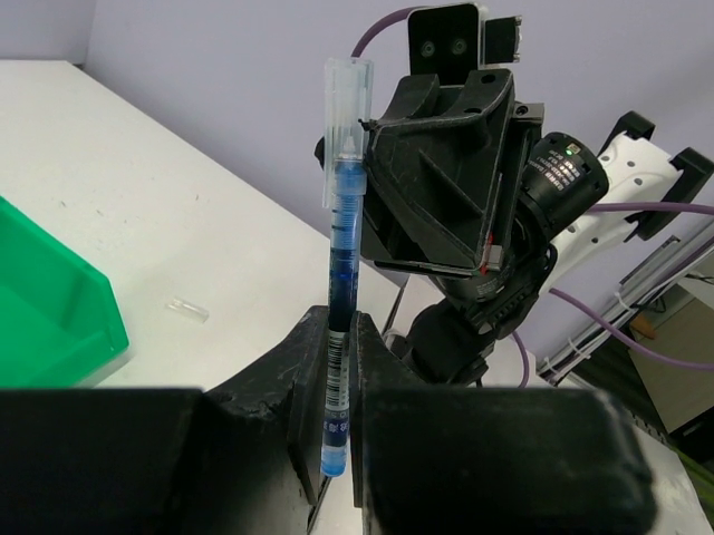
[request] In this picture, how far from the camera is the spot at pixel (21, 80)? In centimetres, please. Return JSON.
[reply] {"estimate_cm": 63.6}
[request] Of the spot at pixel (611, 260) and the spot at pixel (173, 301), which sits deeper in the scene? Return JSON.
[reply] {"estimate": "spot at pixel (611, 260)"}
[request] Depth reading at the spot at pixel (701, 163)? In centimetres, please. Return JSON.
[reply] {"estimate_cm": 38.2}
